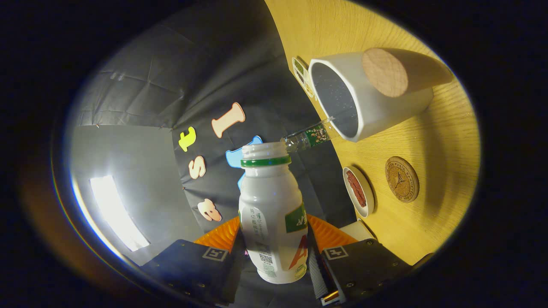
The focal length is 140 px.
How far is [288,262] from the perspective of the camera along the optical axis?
0.089 meters

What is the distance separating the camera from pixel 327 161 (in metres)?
0.722

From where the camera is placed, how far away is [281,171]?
0.317ft

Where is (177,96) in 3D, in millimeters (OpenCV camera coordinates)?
(-727, -522, 712)

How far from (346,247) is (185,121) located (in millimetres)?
1328

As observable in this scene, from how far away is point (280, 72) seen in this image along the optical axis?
737 mm

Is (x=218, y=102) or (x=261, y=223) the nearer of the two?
(x=261, y=223)

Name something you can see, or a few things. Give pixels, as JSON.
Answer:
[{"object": "cup", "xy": [376, 108]}]

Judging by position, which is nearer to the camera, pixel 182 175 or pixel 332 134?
pixel 332 134

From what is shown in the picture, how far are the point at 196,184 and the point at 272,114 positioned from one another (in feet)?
2.893

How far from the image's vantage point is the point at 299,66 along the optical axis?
0.356m

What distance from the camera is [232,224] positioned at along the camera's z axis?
0.108m

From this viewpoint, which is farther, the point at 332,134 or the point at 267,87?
the point at 267,87

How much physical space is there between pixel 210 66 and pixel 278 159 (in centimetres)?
92.5

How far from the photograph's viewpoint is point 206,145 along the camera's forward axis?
951 millimetres

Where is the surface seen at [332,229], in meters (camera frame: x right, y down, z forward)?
(0.044, 0.066, 0.096)

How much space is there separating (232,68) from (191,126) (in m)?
0.631

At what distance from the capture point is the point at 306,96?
2.399 ft
